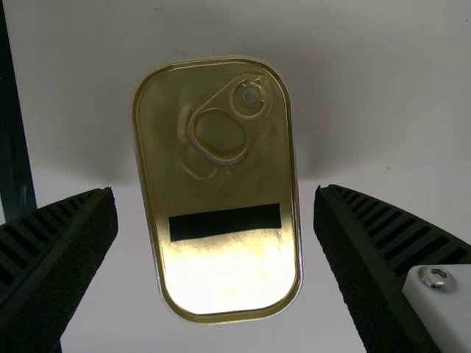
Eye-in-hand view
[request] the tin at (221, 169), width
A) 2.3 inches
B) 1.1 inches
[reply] A)
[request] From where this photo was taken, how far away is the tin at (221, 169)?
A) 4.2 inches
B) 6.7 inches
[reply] A)
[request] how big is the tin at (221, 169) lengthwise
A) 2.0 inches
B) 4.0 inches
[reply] B)
